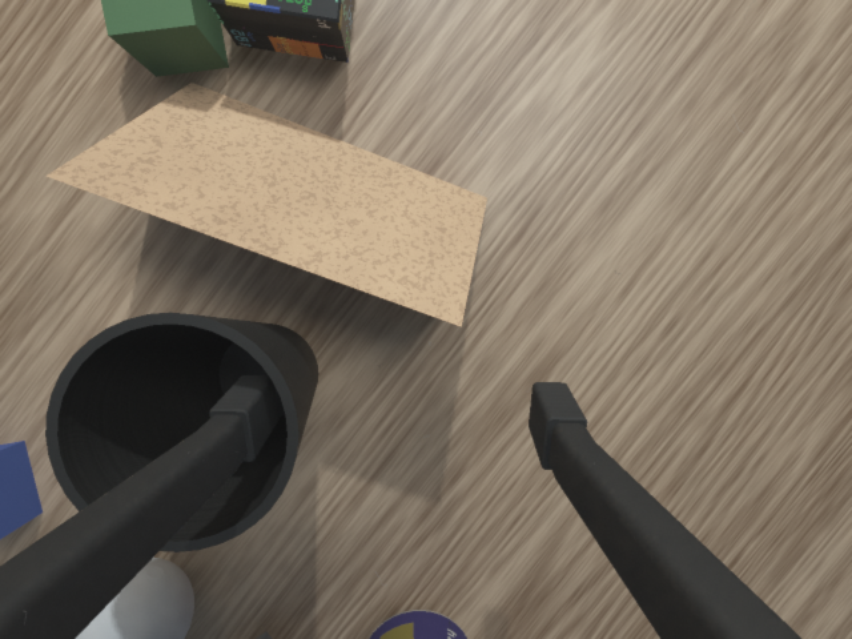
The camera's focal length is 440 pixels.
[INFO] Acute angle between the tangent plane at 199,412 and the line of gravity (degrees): 7 deg
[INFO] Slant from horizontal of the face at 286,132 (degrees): 45 deg
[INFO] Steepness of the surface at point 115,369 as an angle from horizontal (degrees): 83 deg
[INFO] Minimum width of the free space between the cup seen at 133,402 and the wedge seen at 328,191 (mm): 22 mm
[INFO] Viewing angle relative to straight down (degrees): 5 deg
